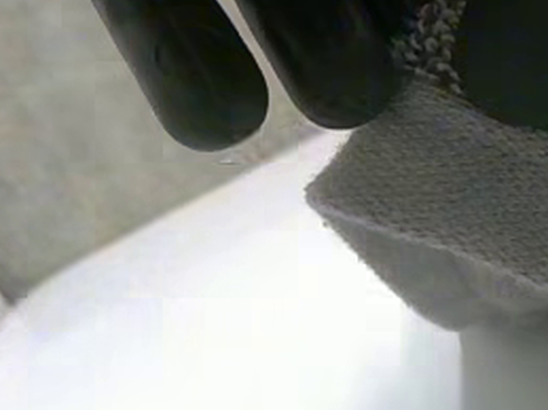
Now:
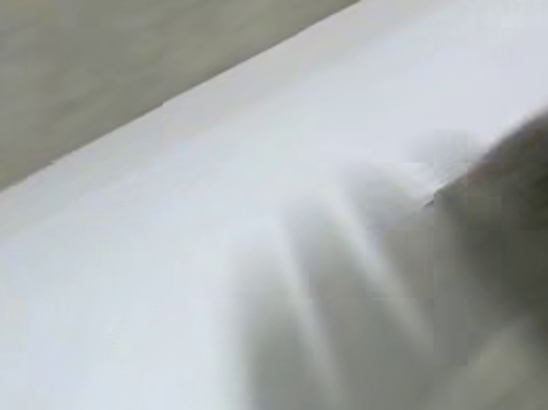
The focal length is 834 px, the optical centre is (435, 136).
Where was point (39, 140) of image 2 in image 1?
[292, 122]
